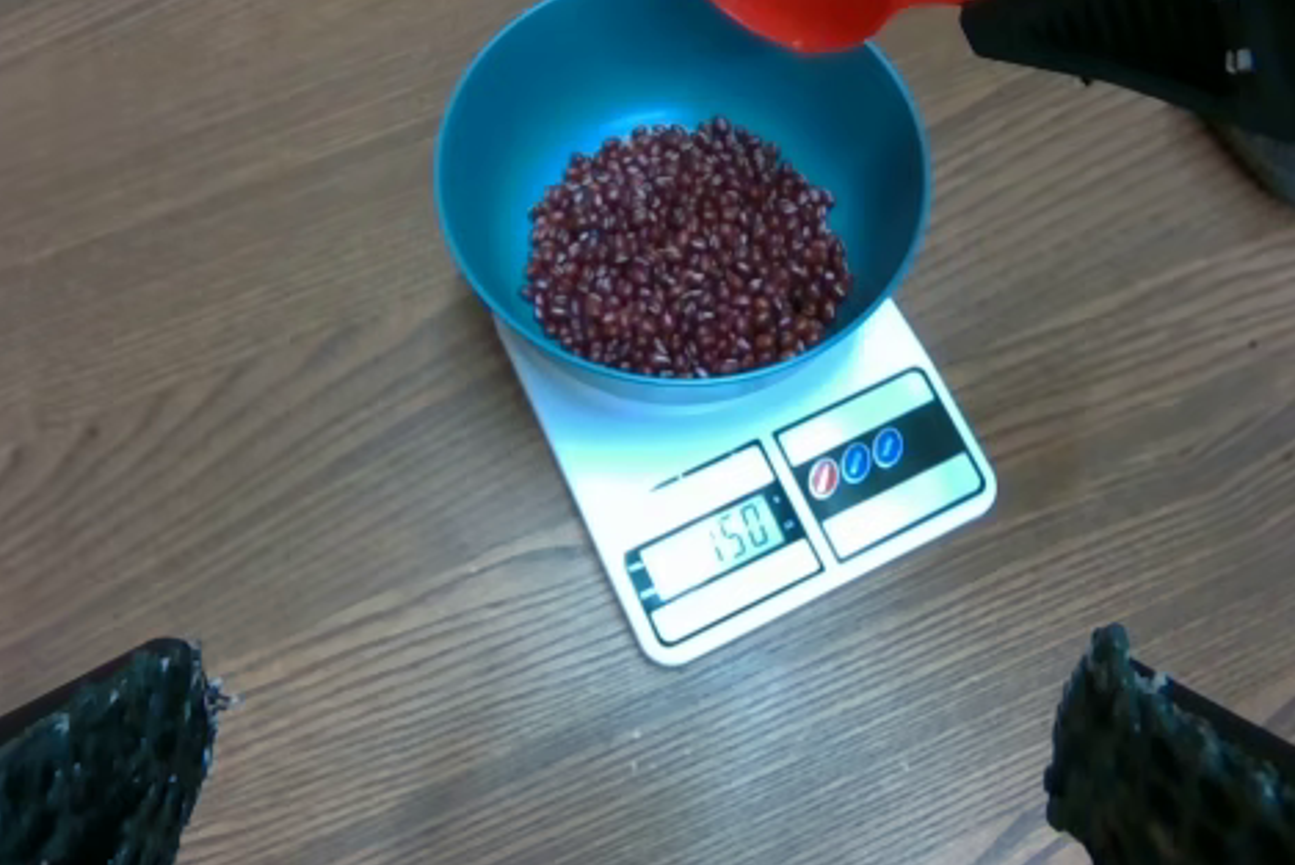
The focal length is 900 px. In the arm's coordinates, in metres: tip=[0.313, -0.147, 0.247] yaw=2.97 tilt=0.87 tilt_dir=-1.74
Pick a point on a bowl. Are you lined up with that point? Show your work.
Bowl: pixel (484, 139)
Where the gripper would land, going straight down: (639, 751)
Offset right in the picture ≈ -0.060 m
Offset up in the picture ≈ 0.205 m
Picture right, in the arm's axes = (cos(yaw), sin(yaw)) = (cos(2.97), sin(2.97)) = (-0.985, 0.171)
Picture up, in the arm's axes = (-sin(yaw), cos(yaw)) = (-0.171, -0.985)
Move = offset right × picture right + offset up × picture up = -0.060 × (-0.985, 0.171) + 0.205 × (-0.171, -0.985) = (0.024, -0.212) m
Goal = tip + move = (0.313, -0.147) + (0.024, -0.212) = (0.337, -0.359) m
Length of the move = √(0.024² + (-0.212)²) = 0.213 m
Lined up (within 0.02 m)? 0.213 ≥ 0.02, so no
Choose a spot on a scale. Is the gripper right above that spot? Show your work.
Scale: pixel (868, 473)
Where the gripper would land, going straight down: (639, 751)
Offset right in the picture ≈ 0.087 m
Offset up in the picture ≈ 0.100 m
Picture right, in the arm's axes = (cos(yaw), sin(yaw)) = (cos(2.97), sin(2.97)) = (-0.985, 0.171)
Picture up, in the arm's axes = (-sin(yaw), cos(yaw)) = (-0.171, -0.985)
Move = offset right × picture right + offset up × picture up = 0.087 × (-0.985, 0.171) + 0.100 × (-0.171, -0.985) = (-0.103, -0.084) m
Goal = tip + move = (0.313, -0.147) + (-0.103, -0.084) = (0.210, -0.231) m
Length of the move = √((-0.103)² + (-0.084)²) = 0.133 m
Lined up (within 0.02 m)? 0.133 ≥ 0.02, so no
